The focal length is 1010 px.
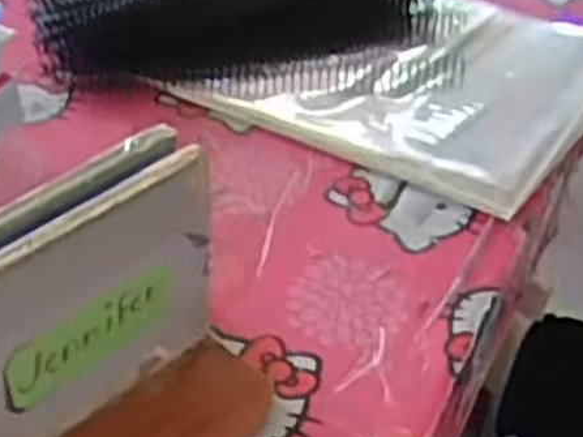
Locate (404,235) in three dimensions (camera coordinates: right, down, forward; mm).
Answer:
(64, 10, 588)

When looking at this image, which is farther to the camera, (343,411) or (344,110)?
(344,110)

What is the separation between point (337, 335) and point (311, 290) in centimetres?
3.4

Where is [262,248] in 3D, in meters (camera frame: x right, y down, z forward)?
(-0.016, 0.017, 0.568)

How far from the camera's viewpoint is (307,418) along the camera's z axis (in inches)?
18.87

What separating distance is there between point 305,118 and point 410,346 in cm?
19.7

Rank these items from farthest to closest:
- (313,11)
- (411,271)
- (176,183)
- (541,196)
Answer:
(313,11) → (541,196) → (411,271) → (176,183)

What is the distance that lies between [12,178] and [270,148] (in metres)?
0.16

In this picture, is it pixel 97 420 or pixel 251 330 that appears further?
pixel 251 330

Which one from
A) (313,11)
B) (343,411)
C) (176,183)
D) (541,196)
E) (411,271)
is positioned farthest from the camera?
(313,11)

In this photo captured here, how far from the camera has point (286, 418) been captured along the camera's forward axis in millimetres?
476

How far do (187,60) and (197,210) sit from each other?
0.870 ft

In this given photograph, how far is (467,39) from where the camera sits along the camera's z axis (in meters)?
0.76

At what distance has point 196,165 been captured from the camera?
43.5 cm

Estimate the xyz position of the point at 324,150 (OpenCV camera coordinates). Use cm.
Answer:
(2.0, -4.2, 64.5)

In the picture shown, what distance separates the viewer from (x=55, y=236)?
15.43 inches

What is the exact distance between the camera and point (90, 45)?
68.4cm

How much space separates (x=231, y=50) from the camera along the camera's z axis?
0.71m

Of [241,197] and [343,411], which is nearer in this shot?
[343,411]

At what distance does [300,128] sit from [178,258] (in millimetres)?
220

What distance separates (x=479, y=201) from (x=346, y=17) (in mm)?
214

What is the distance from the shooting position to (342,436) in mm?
472

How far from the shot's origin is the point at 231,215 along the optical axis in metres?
0.59
